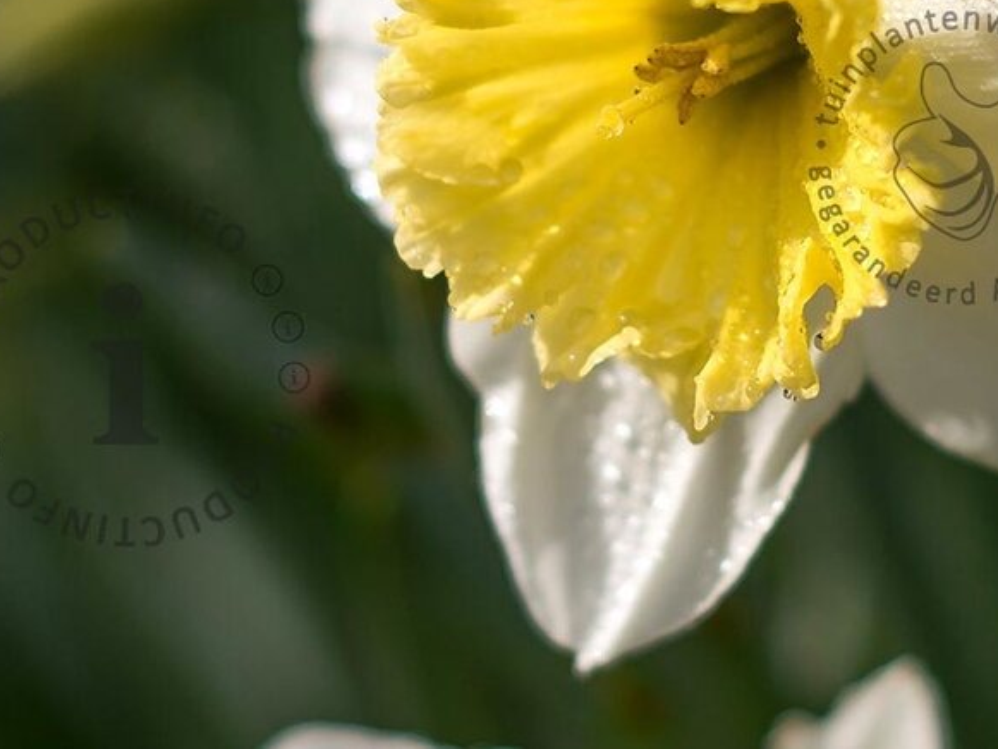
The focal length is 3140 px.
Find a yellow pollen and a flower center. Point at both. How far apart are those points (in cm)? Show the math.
Yellow pollen: at (710, 64), depth ≈ 24.8 cm
Flower center: at (610, 141), depth ≈ 25.4 cm
Gap across the image ≈ 1.0 cm
Depth gap = 25.4 - 24.8 = 0.6 cm
Straight-line distance = √(gap across the image² + depth gap²) = √(1.0² + 0.6²) = 1.2 cm
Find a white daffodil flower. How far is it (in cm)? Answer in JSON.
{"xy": [751, 47], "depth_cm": 25.4}
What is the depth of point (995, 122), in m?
0.23
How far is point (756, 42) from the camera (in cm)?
25.4
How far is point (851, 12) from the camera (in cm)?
23.3
